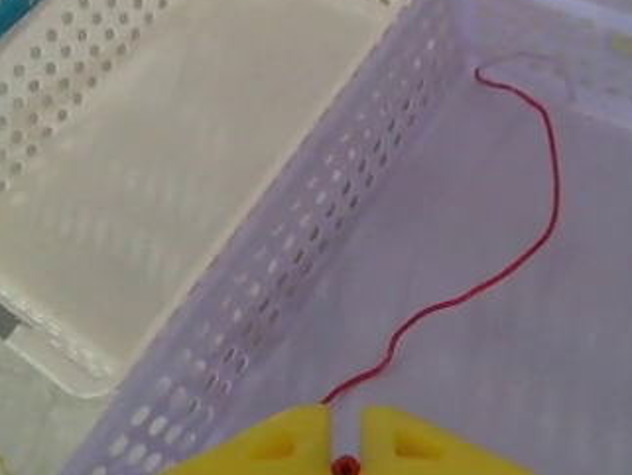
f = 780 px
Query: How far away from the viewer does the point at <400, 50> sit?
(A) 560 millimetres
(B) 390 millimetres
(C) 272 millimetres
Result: (B) 390 millimetres
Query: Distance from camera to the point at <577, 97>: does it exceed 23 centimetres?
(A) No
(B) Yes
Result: (B) Yes
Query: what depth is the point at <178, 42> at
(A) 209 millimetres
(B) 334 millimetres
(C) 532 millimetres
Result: (C) 532 millimetres
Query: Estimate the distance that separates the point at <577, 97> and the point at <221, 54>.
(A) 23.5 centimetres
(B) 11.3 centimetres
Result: (A) 23.5 centimetres
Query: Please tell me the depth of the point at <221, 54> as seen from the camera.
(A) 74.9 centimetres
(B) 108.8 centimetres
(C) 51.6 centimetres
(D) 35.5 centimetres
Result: (C) 51.6 centimetres
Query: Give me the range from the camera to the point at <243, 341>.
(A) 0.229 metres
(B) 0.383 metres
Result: (B) 0.383 metres
